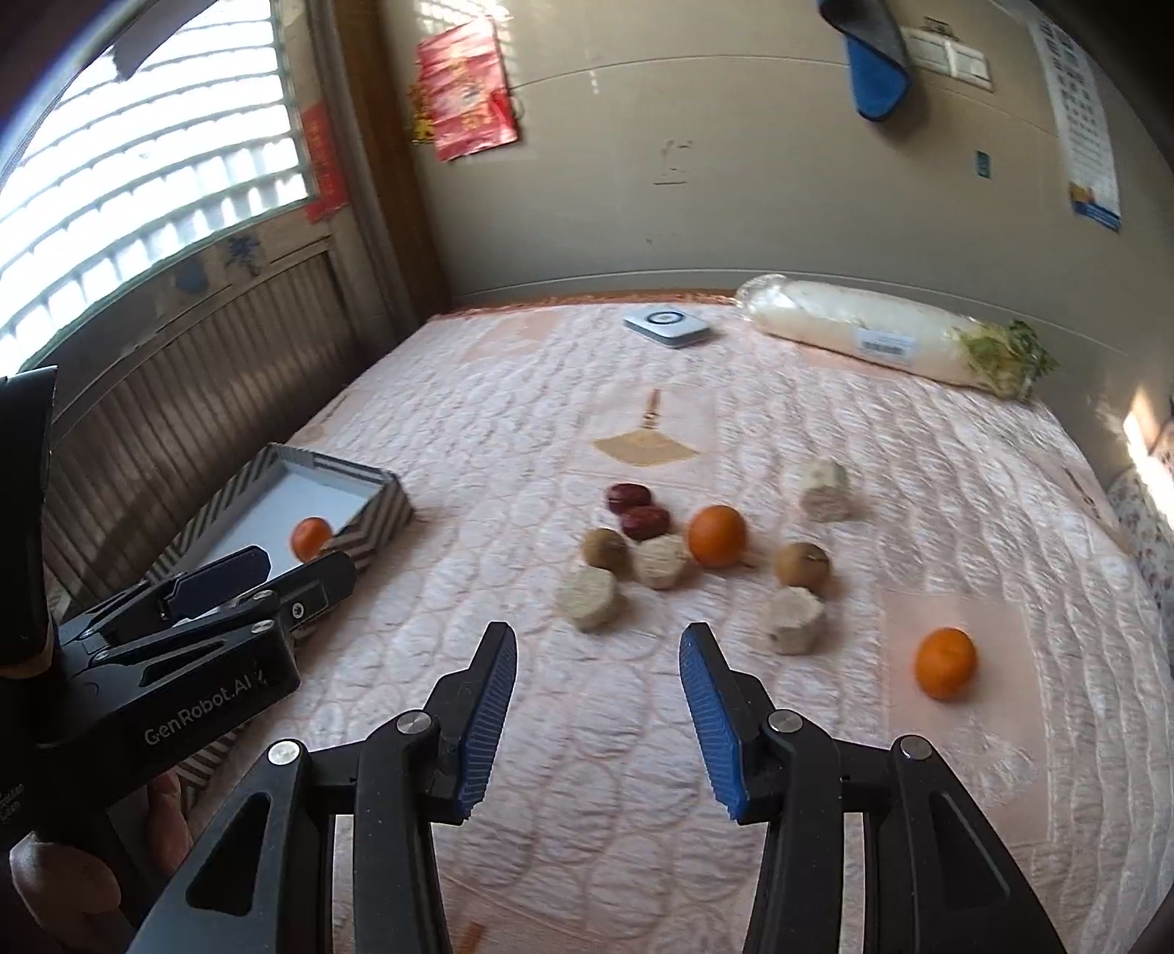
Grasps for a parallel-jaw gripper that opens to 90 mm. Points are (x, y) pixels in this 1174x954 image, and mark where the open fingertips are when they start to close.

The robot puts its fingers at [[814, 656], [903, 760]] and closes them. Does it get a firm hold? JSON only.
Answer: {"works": false, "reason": "misses"}

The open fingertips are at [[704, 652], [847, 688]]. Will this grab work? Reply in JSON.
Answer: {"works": false, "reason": "misses"}

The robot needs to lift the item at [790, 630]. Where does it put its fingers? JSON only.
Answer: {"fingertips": [[741, 608], [838, 641]]}

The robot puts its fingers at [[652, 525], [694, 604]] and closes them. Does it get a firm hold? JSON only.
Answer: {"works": false, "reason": "blocked"}

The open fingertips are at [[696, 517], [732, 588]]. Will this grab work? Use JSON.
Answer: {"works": true}

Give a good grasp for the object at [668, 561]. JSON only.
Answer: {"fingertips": [[683, 524], [723, 589]]}

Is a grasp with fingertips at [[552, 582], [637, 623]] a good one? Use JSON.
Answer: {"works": true}

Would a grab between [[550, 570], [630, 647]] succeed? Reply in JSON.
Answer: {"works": true}

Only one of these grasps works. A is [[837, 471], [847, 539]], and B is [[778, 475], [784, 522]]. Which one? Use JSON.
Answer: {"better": "A", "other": "slips"}

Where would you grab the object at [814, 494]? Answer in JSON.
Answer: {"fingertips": [[781, 487], [856, 493]]}

